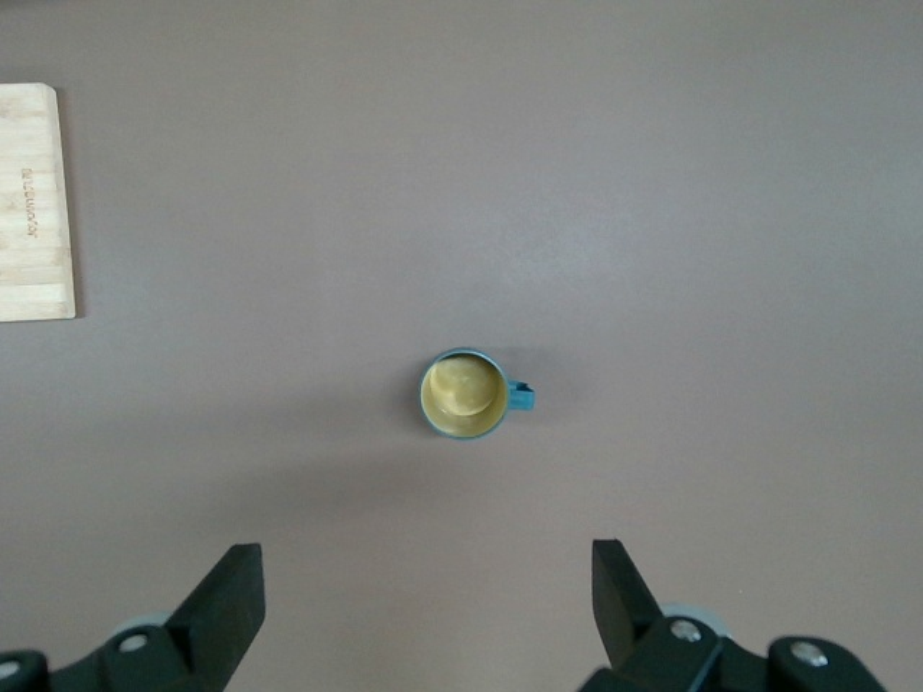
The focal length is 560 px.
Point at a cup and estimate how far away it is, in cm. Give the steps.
Pixel: (469, 395)
Endpoints: (449, 351), (493, 429)
Span in the image = sqrt((493 - 449)^2 + (429 - 351)^2) = 90 px
Physical span: about 9.1 cm
Depth = focal length * physical span / span in the image = 560 * 9.1 / 90 = 56.6 cm
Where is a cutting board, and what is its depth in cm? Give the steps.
Pixel: (36, 273)
Endpoints: (37, 84), (37, 319)
Span in the image = 319 - 84 = 235 px
Physical span: about 23.9 cm
Depth = focal length * physical span / span in the image = 560 * 23.9 / 235 = 57.0 cm
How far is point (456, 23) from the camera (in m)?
0.570
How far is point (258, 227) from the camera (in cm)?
58.4
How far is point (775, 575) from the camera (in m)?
0.610
